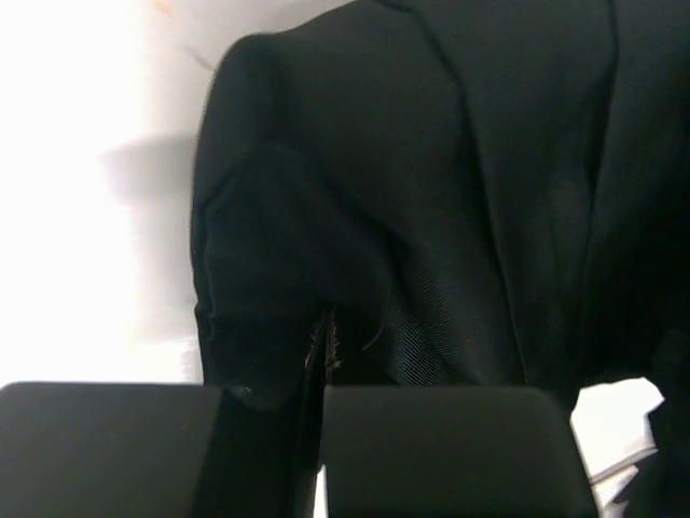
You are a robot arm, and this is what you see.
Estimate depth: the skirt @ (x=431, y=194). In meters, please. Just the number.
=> 0.128
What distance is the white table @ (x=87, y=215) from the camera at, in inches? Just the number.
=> 4.0
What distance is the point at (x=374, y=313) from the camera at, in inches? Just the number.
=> 5.3
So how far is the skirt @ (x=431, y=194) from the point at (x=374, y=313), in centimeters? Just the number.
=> 4.1
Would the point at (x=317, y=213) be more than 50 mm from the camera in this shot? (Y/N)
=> Y.
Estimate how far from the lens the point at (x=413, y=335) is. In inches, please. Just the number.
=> 5.6
